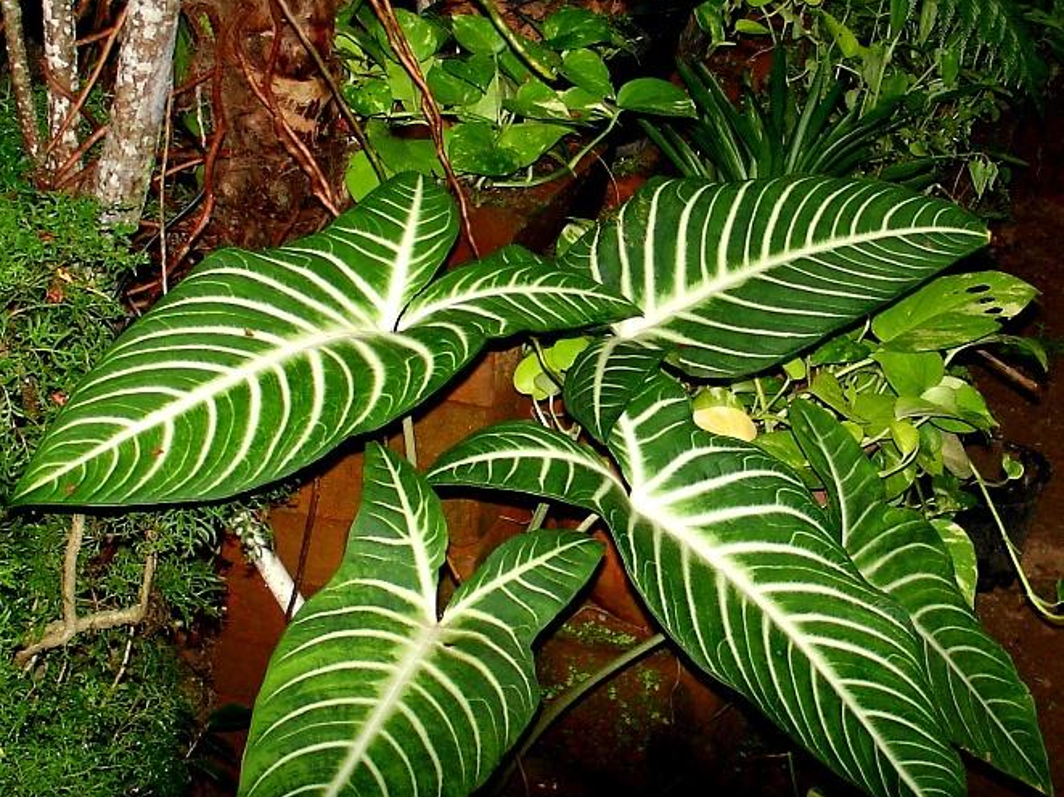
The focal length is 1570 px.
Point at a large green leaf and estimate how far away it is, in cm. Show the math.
Position in the image: (296, 352)
Edge pixels: (16, 492), (532, 256)
Apparent size = √((532 − 16)² + (492 − 256)²) = 567 px
Physical size ≈ 35.0 cm
Depth = focal length × physical size ÷ apparent size = 1570 × 35.0 ÷ 567 = 96.9 cm
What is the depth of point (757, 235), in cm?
109.9
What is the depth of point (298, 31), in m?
1.146
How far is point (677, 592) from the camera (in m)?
0.996
